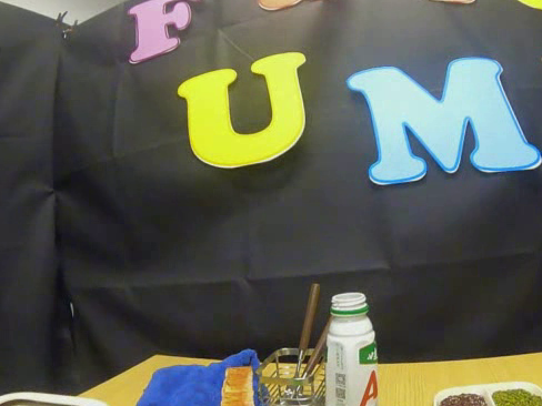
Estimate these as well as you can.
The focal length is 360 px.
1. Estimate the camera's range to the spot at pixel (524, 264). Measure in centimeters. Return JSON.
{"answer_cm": 57.6}
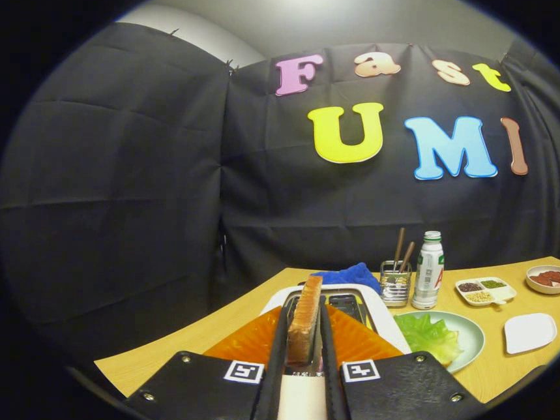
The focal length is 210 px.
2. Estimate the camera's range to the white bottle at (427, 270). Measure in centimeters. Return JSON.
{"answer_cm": 35.1}
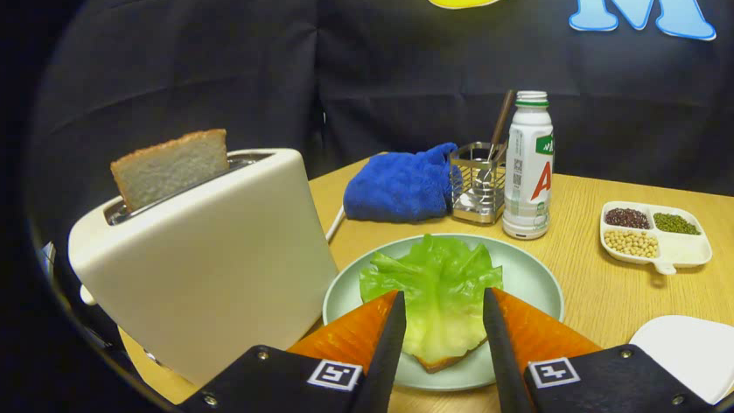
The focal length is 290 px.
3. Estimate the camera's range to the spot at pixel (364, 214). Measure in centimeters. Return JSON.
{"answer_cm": 43.2}
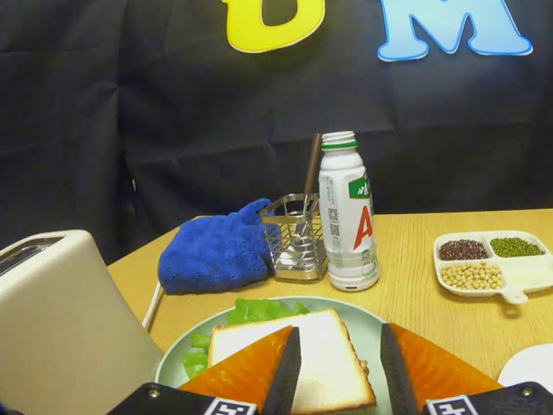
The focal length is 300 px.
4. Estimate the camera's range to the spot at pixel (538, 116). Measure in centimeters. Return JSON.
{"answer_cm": 41.8}
